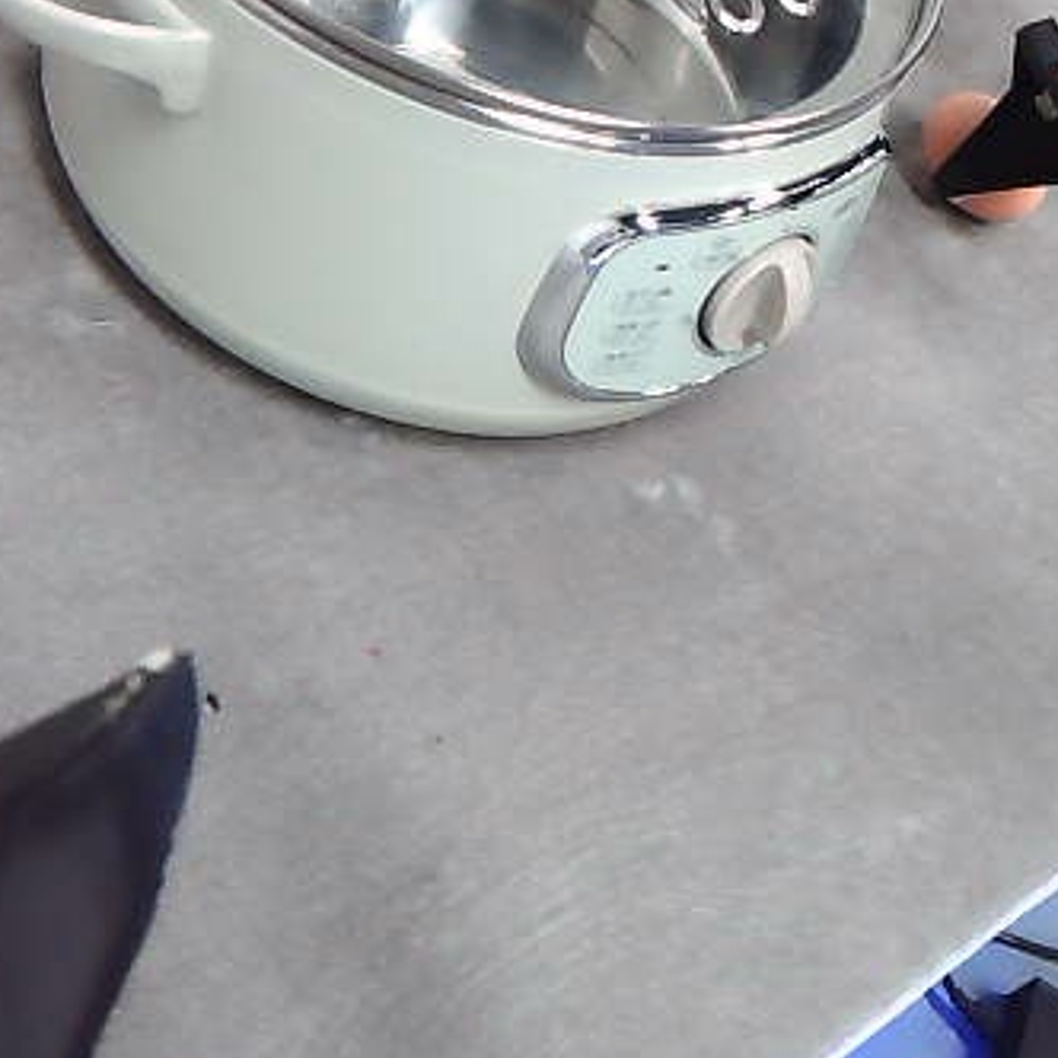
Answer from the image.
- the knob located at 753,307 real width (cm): 4
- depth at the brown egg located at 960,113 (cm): 58
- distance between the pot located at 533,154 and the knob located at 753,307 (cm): 9
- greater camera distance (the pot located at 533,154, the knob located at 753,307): knob
